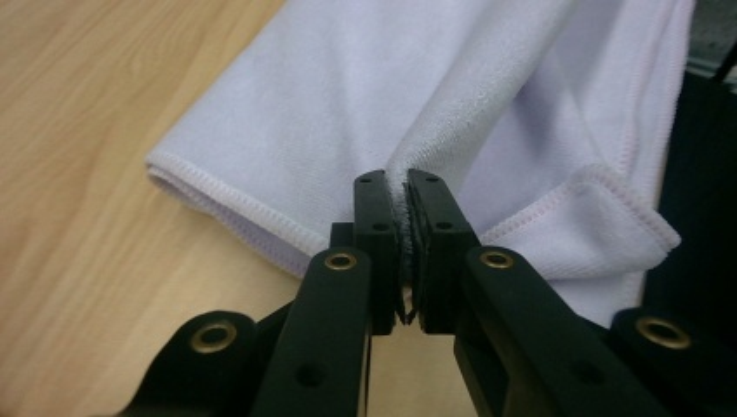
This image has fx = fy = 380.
What's the distance from my viewpoint to the cloth near 346,103? Answer: 7 inches.
What's the distance to pixel 431,218 from the camera position? Answer: 3 inches or so.
Which object, pixel 480,61 or pixel 129,58, has more distance to the camera? Answer: That's pixel 129,58.
Which one is closer to the lens, pixel 539,174 or pixel 426,191, in this image? Answer: Pixel 426,191 sits closer.
